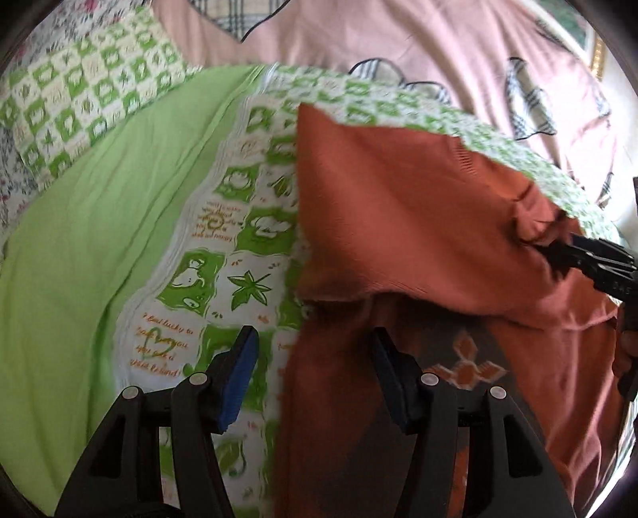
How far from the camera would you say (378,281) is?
11.6cm

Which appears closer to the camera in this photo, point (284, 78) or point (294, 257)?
point (294, 257)

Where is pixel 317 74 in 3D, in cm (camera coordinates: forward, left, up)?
(32.2, -0.6, 32.8)

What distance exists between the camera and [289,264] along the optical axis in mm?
160

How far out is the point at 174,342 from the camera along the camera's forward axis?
0.113 metres

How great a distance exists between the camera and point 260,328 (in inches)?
5.25

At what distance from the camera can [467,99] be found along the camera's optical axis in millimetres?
327

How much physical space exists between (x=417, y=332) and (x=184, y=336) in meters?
0.132

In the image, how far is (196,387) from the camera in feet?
0.225

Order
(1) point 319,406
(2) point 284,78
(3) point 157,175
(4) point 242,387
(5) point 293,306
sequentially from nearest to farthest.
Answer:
(4) point 242,387
(1) point 319,406
(5) point 293,306
(3) point 157,175
(2) point 284,78

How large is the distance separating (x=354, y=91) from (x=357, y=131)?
0.145m

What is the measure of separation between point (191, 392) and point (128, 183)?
0.222 meters

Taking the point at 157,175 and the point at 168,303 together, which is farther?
the point at 157,175

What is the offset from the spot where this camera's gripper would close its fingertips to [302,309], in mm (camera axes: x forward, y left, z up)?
(13, 7, 10)

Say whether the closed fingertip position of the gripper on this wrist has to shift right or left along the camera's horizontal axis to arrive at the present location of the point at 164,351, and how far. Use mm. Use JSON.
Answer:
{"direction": "left", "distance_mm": 79}

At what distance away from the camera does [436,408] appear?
6.0 centimetres

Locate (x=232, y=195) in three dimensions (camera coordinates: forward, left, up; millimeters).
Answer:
(188, 67, 59)

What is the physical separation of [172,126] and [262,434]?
332 millimetres

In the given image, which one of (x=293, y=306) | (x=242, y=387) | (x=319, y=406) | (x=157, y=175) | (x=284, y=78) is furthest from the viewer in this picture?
(x=284, y=78)

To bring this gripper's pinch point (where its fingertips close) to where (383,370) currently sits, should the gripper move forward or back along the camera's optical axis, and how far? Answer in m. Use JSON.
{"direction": "back", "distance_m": 0.037}

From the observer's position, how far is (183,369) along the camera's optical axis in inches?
4.22

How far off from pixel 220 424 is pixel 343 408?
6.6 centimetres

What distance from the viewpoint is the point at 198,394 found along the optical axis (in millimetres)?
66

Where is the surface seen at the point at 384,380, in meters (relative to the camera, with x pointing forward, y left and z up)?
(0.090, -0.029, -0.046)

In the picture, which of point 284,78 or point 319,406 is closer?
point 319,406

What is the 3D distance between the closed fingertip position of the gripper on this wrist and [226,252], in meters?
0.079

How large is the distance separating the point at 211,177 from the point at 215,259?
91 mm
